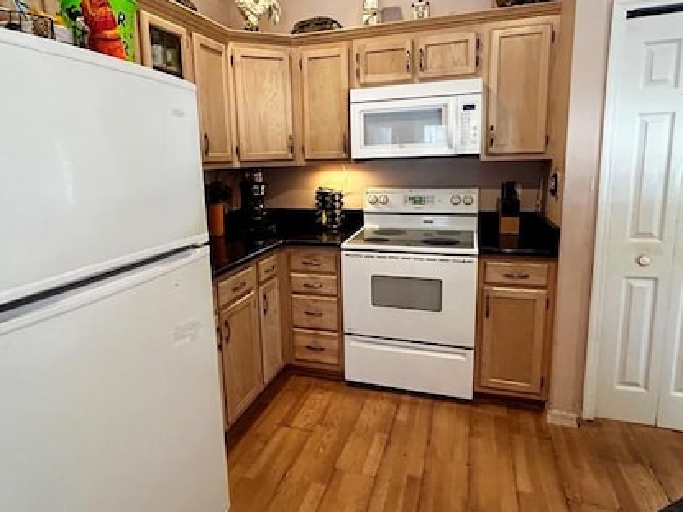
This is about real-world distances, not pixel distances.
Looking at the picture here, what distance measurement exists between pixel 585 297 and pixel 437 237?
0.86m

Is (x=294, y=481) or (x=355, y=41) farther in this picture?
(x=355, y=41)

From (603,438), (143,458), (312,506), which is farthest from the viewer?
(603,438)

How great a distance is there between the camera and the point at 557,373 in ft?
7.28

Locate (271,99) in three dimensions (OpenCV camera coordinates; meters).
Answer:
(-0.47, -1.06, 2.59)

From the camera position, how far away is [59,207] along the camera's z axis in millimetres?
822

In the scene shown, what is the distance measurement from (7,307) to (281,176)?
2527 mm

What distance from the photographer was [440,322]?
2347 mm

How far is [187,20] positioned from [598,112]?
7.03ft

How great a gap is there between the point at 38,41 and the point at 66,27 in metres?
0.28

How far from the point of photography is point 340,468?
1965 millimetres

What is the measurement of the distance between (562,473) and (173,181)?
207cm

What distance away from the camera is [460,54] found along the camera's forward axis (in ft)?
7.68

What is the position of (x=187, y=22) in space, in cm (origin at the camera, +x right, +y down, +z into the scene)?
(-84, -128, 206)

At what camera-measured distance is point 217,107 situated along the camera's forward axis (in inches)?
91.6

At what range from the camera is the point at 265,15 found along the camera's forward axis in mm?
2729

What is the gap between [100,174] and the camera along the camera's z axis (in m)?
0.92

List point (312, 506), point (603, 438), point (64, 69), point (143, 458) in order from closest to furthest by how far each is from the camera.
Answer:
1. point (64, 69)
2. point (143, 458)
3. point (312, 506)
4. point (603, 438)

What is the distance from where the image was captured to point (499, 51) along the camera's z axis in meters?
2.28

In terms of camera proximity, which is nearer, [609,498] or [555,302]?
[609,498]

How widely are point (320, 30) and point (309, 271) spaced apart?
161cm

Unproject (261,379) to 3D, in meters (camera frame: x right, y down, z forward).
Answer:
(-0.48, 0.72, 2.41)

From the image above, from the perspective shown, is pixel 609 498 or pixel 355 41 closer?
pixel 609 498
